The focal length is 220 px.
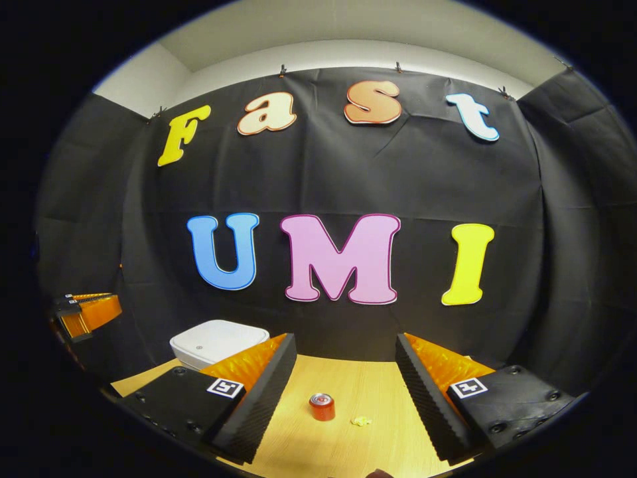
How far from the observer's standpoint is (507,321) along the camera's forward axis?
0.548 metres

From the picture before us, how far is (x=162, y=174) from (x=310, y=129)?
2.326 ft

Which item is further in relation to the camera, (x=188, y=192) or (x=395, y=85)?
(x=188, y=192)

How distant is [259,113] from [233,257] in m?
0.657

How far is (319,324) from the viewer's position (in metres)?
0.741

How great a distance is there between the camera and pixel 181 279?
845mm

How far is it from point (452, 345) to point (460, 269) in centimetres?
36.6

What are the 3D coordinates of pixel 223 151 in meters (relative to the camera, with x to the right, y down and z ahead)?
(-0.390, -0.396, 0.739)

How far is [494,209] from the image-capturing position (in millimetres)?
542

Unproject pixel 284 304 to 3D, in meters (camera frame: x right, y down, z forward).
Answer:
(-0.130, 0.277, 0.766)

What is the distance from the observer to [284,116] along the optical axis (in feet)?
2.270

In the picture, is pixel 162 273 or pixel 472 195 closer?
pixel 472 195

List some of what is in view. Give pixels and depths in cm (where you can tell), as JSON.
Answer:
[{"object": "crumpled paper", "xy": [361, 421]}, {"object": "red can", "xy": [322, 406], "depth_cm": 37.2}]

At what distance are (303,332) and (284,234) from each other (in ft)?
1.437

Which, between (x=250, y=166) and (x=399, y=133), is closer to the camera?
(x=399, y=133)

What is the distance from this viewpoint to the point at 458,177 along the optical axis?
57.0 centimetres

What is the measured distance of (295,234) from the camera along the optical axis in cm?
71.7

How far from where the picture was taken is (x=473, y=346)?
59.7 cm
